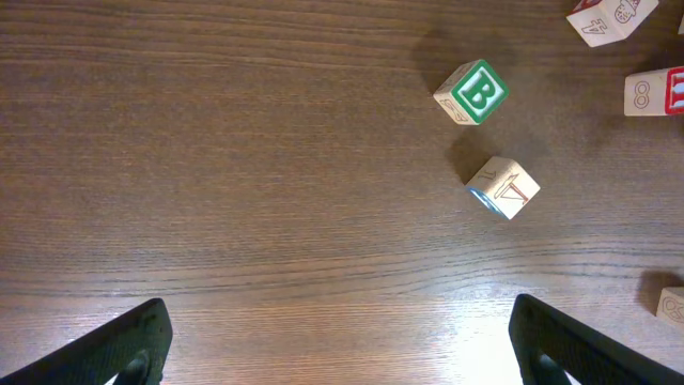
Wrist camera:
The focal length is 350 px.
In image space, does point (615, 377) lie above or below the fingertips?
Point (615, 377) appears below the fingertips in the image.

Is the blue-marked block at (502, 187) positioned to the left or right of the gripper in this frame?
Hmm, right.

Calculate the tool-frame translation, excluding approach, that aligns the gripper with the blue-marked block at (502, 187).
The gripper should go 11.0 cm right and 2.8 cm down.

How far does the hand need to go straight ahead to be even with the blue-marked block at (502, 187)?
14.3 cm in the pointing direction.

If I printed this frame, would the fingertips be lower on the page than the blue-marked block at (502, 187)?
Yes.

